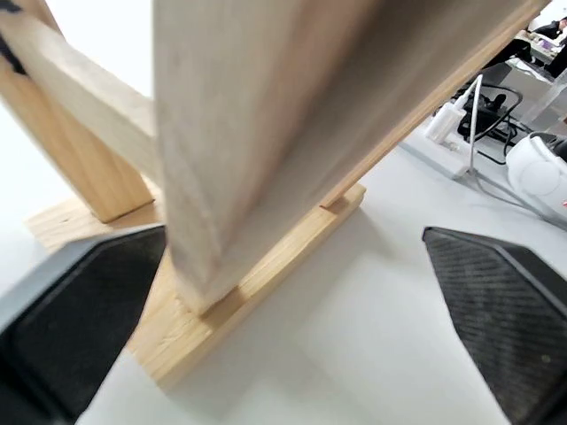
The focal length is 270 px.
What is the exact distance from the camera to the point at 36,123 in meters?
0.119

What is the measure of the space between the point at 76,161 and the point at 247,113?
141 mm

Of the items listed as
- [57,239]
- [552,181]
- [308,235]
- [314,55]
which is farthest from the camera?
[552,181]

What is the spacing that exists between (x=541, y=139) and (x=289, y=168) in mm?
548

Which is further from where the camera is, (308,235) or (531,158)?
(531,158)

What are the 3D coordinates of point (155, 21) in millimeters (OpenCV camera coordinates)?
(-21, -31, 42)

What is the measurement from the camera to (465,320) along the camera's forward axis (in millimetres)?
75

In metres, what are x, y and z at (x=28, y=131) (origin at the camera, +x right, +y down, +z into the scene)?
(-0.119, -0.042, 0.122)

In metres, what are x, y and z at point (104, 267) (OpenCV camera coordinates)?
(-0.043, 0.010, 0.063)

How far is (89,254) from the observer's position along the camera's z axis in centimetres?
6.0

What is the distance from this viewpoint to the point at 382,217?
29.5 centimetres

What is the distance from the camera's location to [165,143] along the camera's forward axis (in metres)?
0.061

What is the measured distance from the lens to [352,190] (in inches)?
10.53

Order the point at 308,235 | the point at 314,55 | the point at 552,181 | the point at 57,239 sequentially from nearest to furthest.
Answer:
the point at 314,55 → the point at 57,239 → the point at 308,235 → the point at 552,181

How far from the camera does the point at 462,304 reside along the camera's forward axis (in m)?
0.076

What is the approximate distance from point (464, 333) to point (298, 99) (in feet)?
0.251

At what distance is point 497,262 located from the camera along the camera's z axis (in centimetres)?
6.3

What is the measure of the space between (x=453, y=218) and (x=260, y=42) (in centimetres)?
36.0

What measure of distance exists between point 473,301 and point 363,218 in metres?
0.218

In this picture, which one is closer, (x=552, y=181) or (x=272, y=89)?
(x=272, y=89)

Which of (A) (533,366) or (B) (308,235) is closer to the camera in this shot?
(A) (533,366)

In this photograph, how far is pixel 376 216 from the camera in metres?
0.293
